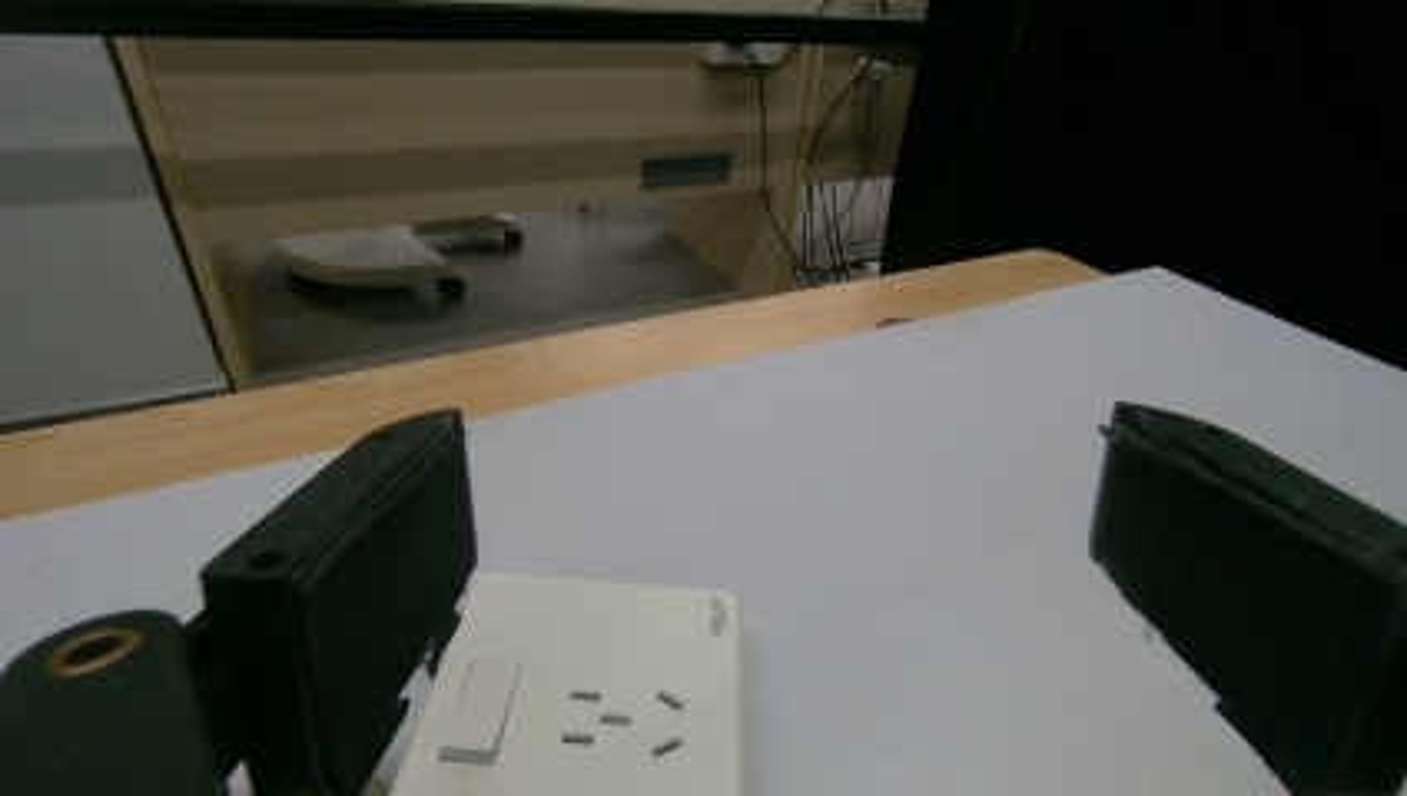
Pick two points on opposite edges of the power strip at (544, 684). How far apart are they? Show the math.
Actual span ~ 8.3 cm
Endpoints: (436, 684), (738, 684)
Span in pixels = 738 - 436 = 302 px
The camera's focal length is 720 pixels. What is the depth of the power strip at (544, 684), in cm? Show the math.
Depth = focal length * actual span / span in pixels = 720 * 8.3 / 302 = 19.8 cm
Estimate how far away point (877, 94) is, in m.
1.655
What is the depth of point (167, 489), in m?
0.282
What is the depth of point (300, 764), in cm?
6.2
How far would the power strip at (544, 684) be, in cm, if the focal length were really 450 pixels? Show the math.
Depth = focal length * actual span / span in pixels = 450 * 8.3 / 302 = 12.4 cm
